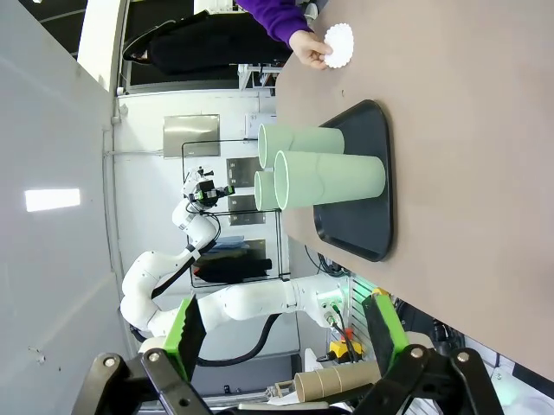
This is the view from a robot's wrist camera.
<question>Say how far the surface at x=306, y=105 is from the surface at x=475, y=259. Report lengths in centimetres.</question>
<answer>roughly 63.4 centimetres</answer>
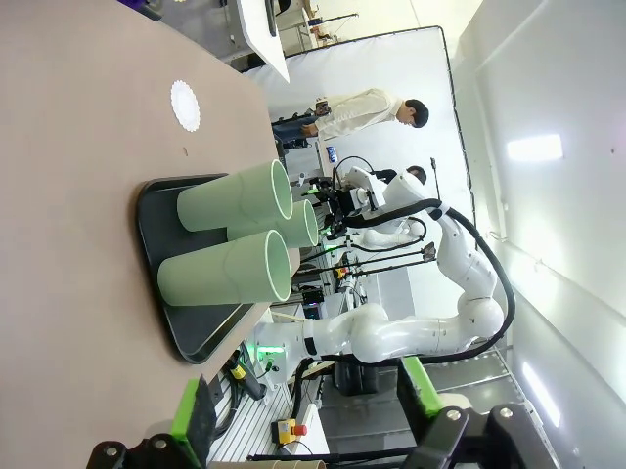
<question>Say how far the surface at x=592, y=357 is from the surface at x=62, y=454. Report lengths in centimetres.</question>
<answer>roughly 325.0 centimetres</answer>
